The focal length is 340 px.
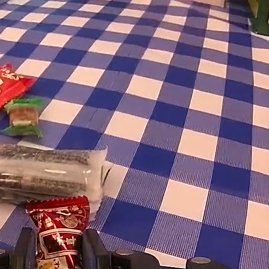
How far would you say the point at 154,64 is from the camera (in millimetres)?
337

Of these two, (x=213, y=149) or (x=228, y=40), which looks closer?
(x=213, y=149)

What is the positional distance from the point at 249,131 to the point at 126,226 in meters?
0.134

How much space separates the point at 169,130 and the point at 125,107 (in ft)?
0.142

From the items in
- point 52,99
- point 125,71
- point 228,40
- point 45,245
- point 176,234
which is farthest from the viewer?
point 228,40

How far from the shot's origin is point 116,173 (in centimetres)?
23.2

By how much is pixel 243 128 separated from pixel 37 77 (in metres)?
0.189

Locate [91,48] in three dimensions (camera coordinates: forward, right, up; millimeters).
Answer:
(353, -42, 89)

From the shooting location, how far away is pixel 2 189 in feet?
0.636

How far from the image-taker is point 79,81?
1.020 feet

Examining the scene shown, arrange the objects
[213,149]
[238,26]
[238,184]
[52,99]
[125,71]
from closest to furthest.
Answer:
[238,184] < [213,149] < [52,99] < [125,71] < [238,26]

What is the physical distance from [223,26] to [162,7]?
8.9cm

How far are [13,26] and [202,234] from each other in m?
0.327

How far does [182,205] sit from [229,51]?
0.720 feet

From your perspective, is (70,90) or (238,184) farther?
(70,90)

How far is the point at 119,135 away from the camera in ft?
0.853

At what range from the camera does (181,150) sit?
0.828 ft

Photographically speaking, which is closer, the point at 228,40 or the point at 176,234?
the point at 176,234

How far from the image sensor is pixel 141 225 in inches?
7.99

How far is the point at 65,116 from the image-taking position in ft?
0.894

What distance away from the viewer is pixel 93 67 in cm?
32.8

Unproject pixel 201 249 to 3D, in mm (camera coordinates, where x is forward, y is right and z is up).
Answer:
(193, 41, -65)

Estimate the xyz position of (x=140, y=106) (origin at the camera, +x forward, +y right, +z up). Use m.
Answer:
(0.287, 0.005, 0.023)
